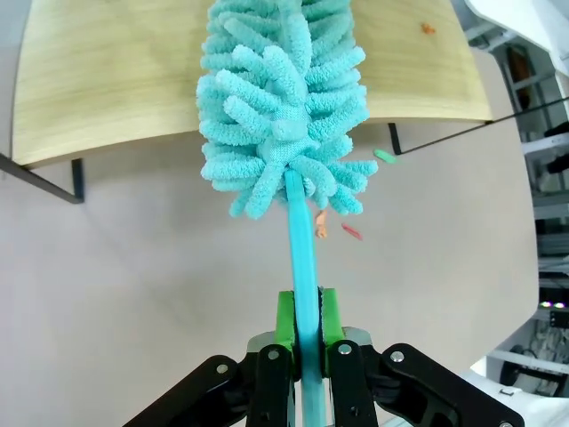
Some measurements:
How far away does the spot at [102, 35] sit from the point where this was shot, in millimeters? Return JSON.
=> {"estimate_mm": 147}
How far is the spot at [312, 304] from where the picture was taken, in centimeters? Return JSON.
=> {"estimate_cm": 12.2}
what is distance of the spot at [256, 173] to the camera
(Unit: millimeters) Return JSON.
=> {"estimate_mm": 134}
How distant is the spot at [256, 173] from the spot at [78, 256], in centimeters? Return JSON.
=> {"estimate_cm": 24.8}
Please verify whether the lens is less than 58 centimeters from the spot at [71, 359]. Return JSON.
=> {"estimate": true}
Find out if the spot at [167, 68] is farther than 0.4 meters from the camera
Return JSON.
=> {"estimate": false}
